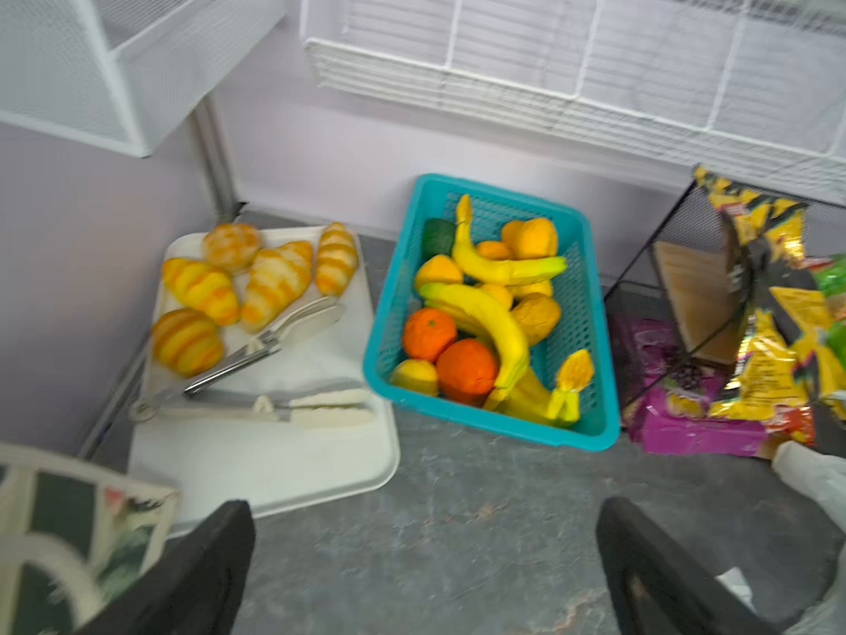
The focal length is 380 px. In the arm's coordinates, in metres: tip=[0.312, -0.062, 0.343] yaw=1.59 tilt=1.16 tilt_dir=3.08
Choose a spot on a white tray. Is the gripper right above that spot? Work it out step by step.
White tray: pixel (268, 461)
Where the gripper would land: (353, 608)
Offset right in the picture ≈ -0.101 m
Offset up in the picture ≈ 0.119 m
Picture right, in the arm's axes = (cos(yaw), sin(yaw)) = (cos(1.59), sin(1.59)) = (-0.019, 1.000)
Picture up, in the arm's axes = (-sin(yaw), cos(yaw)) = (-1.000, -0.019)
Move = offset right × picture right + offset up × picture up = -0.101 × (-0.019, 1.000) + 0.119 × (-1.000, -0.019) = (-0.117, -0.103) m
Goal = tip + move = (0.312, -0.062) + (-0.117, -0.103) = (0.195, -0.165) m
Distance to move = √((-0.117)² + (-0.103)²) = 0.156 m
Lined up (within 0.02 m)? 0.156 ≥ 0.02, so no
